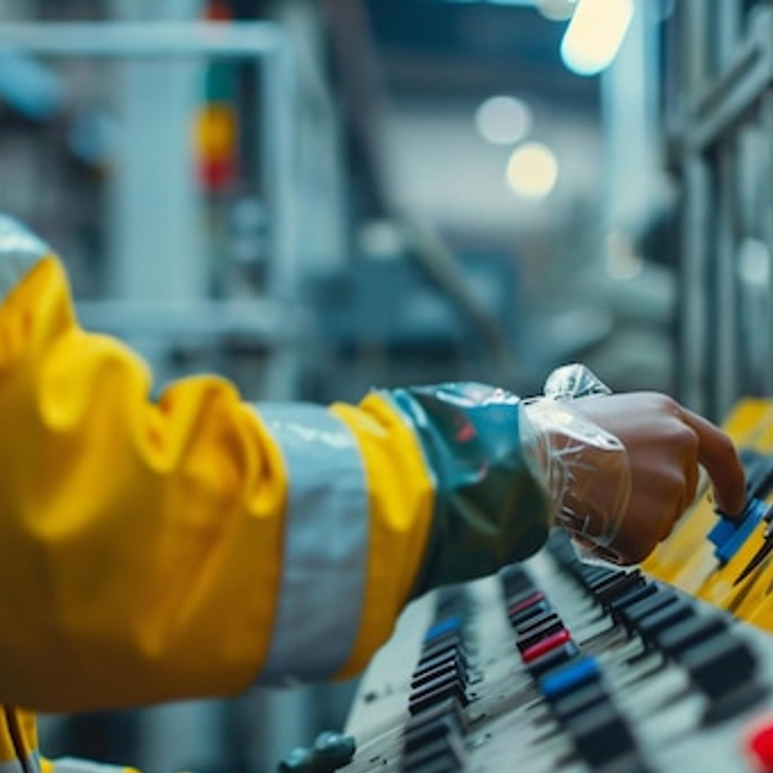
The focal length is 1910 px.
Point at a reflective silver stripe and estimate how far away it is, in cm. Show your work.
Pixel: (319, 544)
Opposite edges: (314, 680), (321, 408)
Apparent size = √((321 - 314)² + (680 - 408)²) = 272 px
Actual size ≈ 16.7 cm
Distance = focal length · actual size / apparent size = 1910 · 16.7 / 272 = 117.3 cm
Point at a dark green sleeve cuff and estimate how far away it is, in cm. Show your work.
Pixel: (474, 480)
Opposite edges: (458, 385), (489, 571)
Apparent size = √((489 - 458)² + (571 - 385)²) = 189 px
Actual size ≈ 12.0 cm
Distance = focal length · actual size / apparent size = 1910 · 12.0 / 189 = 121.3 cm
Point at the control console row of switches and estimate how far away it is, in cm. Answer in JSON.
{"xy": [435, 753], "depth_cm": 121.2}
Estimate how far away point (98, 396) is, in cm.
113.0
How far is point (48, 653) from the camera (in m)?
1.12
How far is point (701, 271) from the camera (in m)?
2.33
